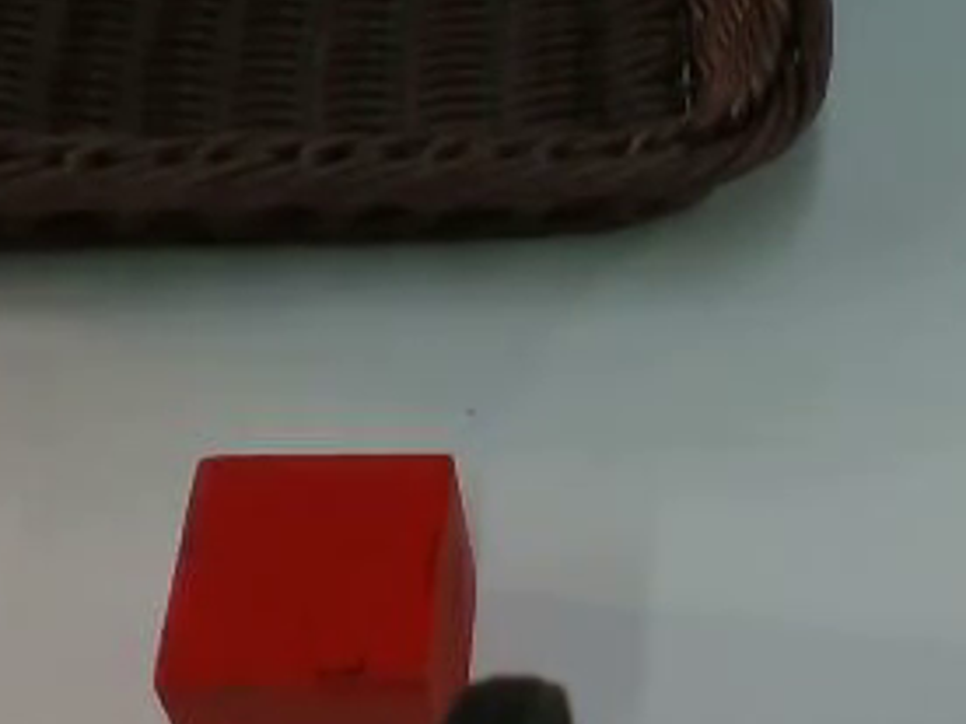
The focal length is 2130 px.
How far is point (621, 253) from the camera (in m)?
0.494
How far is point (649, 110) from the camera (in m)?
0.502
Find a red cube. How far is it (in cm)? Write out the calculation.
Position in the image: (327, 582)
Edges: (166, 627), (470, 627)
Span in pixels = 470 - 166 = 304 px
True span ≈ 5.8 cm
Depth = focal length * true span / span in pixels = 2130 * 5.8 / 304 = 40.6 cm
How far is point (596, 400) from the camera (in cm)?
46.7
